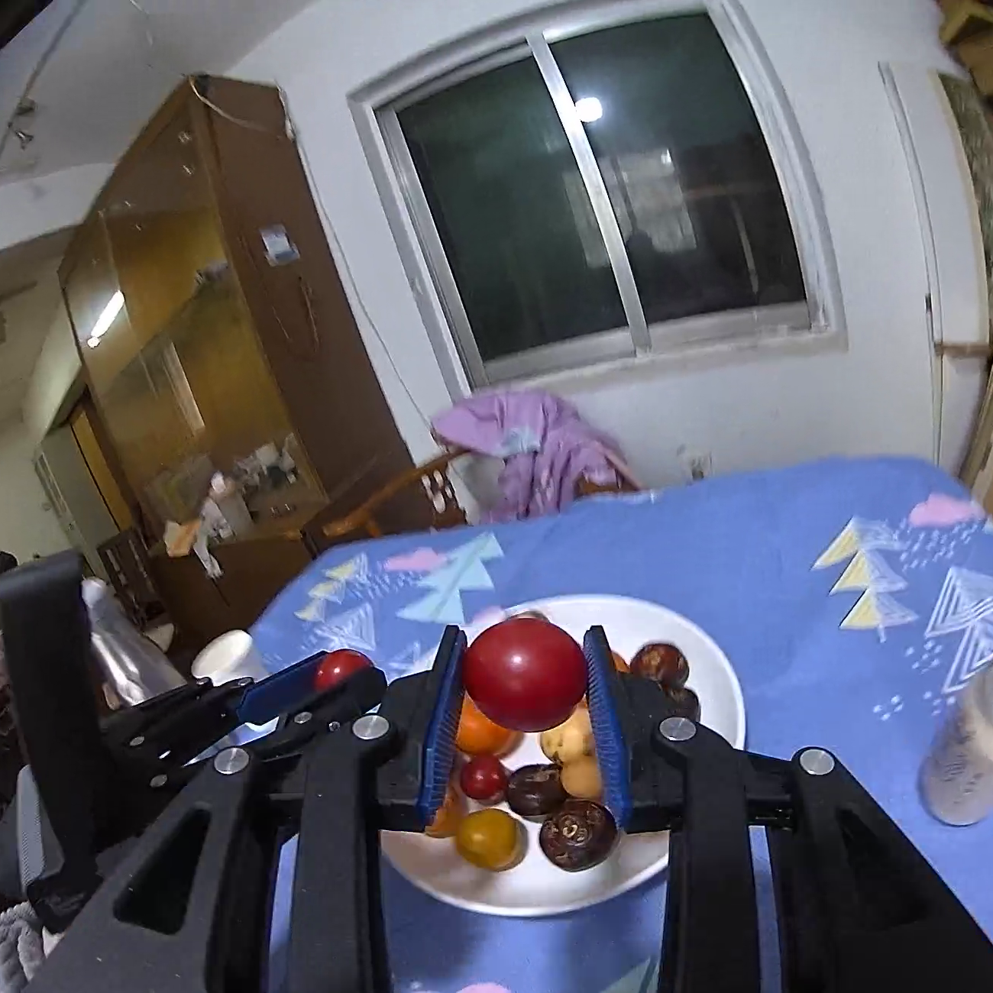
Prompt: The tomato located at column 525, row 670 is the target. Does the orange located at column 478, row 735 need to go farther from the camera or closer to it to reach it? Answer with one word.
Response: closer

Prompt: Relative to the tomato located at column 525, row 670, where is the plate located at column 533, row 887 along the camera's left/right, up/down and forward/back axes? (Unit: centimetres)
Response: 0.4 centimetres right; 16.8 centimetres down; 9.6 centimetres forward

Prompt: Should the plate located at column 533, row 887 go down or up in the frame in order to reach the orange located at column 478, row 735?
Response: up

